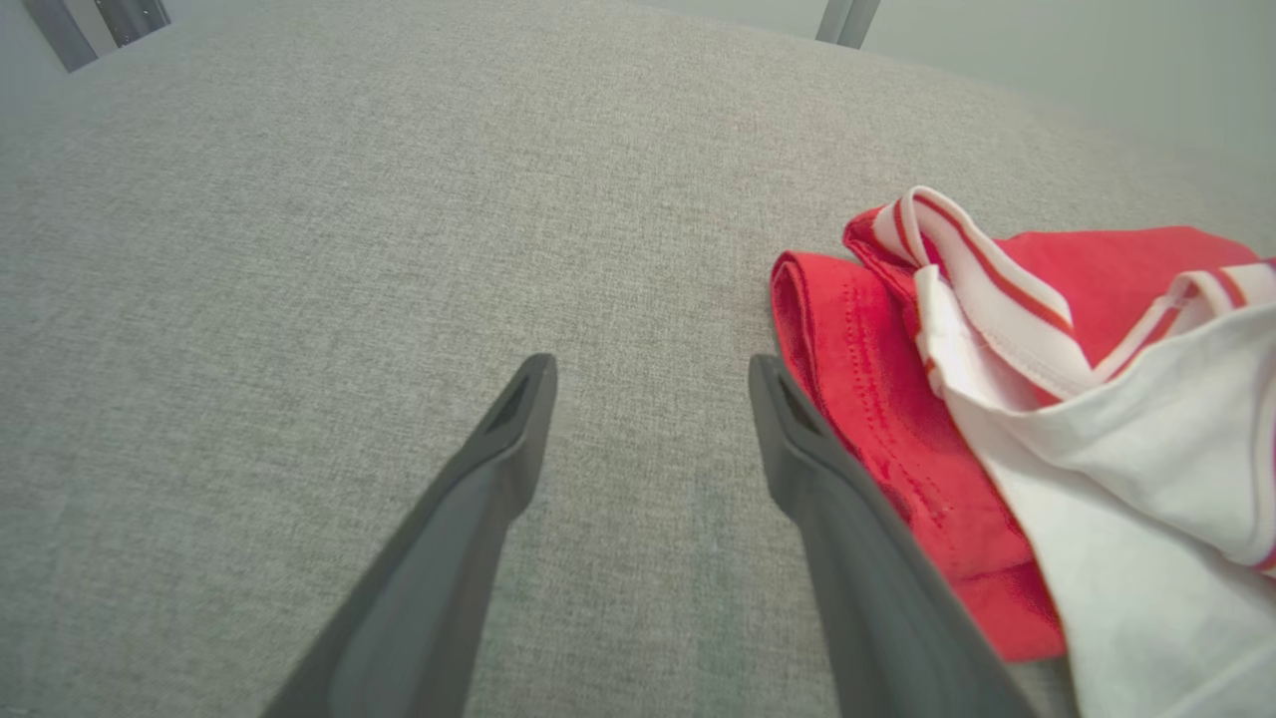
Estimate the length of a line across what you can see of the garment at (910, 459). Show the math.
Actual size ≈ 12.2 cm
Edge pixels: (799, 253), (1019, 661)
Size in pixels = sqrt((1019 - 799)^2 + (661 - 253)^2) = 464 px
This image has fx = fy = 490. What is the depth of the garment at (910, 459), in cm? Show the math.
Depth = focal length * actual size / size in pixels = 490 * 12.2 / 464 = 12.9 cm
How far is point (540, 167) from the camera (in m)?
0.20
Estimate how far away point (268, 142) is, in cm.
19.0
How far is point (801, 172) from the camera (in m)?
0.22
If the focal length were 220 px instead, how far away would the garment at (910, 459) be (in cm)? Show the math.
Depth = focal length * actual size / size in pixels = 220 * 12.2 / 464 = 5.8 cm
